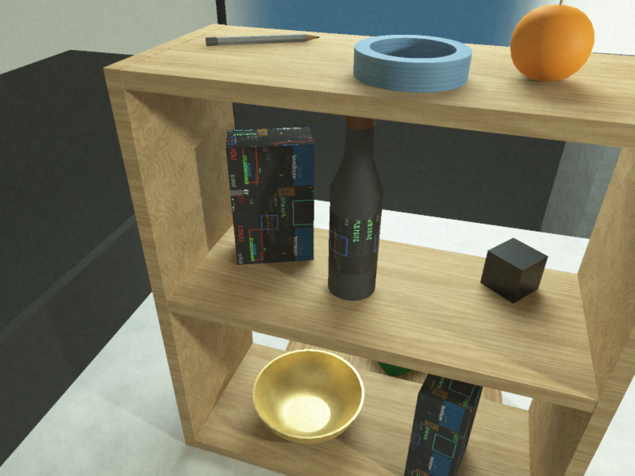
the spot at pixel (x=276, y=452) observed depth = 76 cm
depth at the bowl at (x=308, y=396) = 84 cm
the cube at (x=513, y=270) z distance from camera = 60 cm
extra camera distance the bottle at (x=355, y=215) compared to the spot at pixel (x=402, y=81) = 14 cm
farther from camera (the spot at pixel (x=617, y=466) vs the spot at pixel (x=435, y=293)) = the spot at pixel (x=617, y=466)
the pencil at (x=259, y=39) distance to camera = 55 cm
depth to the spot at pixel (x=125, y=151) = 52 cm
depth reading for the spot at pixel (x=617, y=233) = 54 cm
